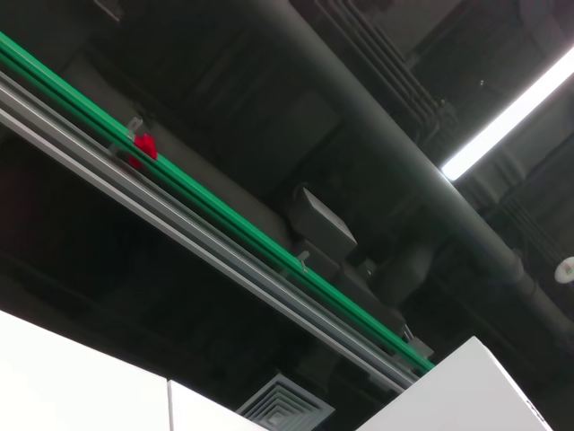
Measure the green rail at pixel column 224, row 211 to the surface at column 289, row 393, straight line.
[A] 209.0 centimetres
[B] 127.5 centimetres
[B] 127.5 centimetres
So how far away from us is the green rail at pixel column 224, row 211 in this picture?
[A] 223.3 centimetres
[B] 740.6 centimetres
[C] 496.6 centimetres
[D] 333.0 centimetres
[A] 223.3 centimetres
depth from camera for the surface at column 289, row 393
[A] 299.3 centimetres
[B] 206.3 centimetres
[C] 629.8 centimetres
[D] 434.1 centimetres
[A] 299.3 centimetres
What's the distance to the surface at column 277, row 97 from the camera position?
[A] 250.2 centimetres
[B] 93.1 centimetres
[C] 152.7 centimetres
[A] 250.2 centimetres
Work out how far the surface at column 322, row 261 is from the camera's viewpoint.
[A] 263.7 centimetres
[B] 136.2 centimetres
[A] 263.7 centimetres
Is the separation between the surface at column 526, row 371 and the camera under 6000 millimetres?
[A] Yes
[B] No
[A] Yes
